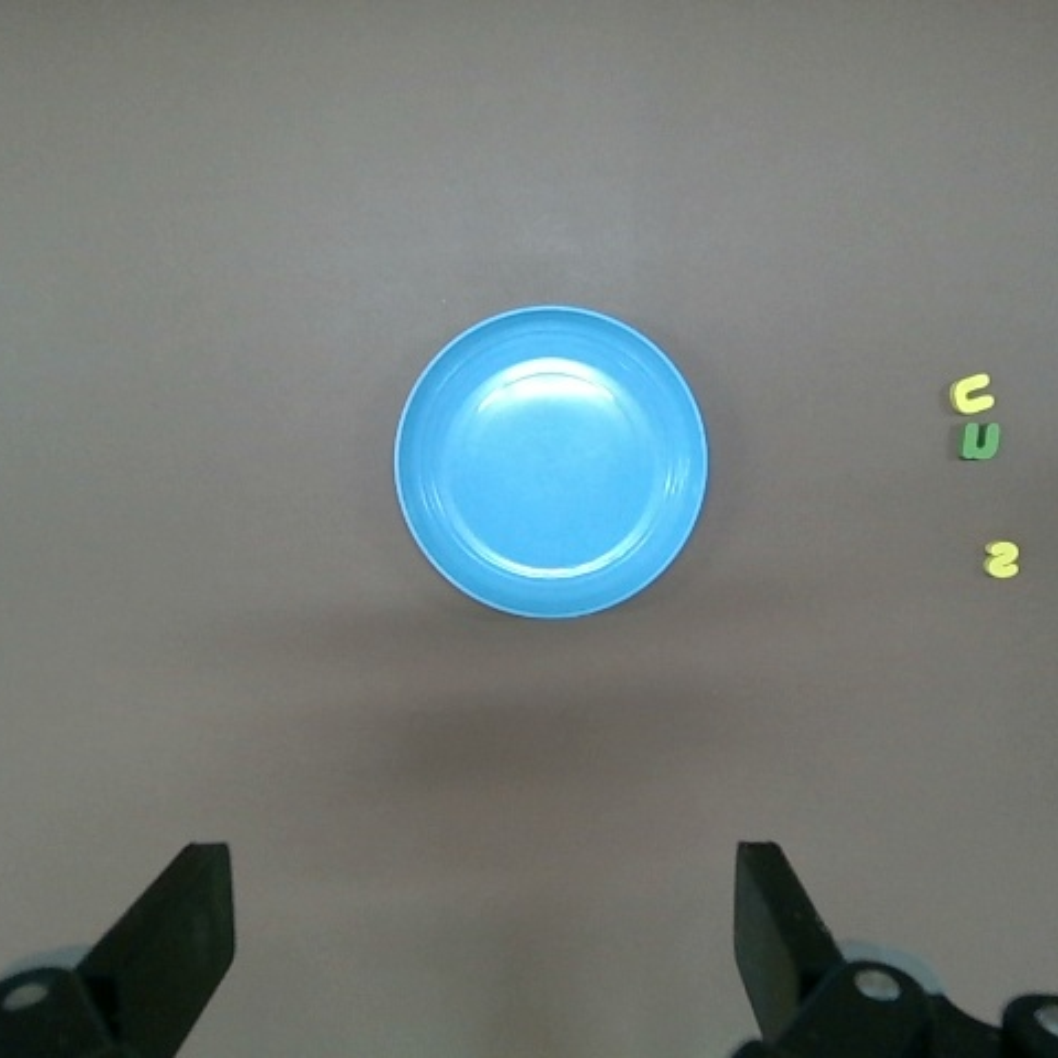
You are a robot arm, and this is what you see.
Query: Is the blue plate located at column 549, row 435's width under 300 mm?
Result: Yes
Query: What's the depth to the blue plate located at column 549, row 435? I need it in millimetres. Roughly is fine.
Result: Maybe 555 mm.
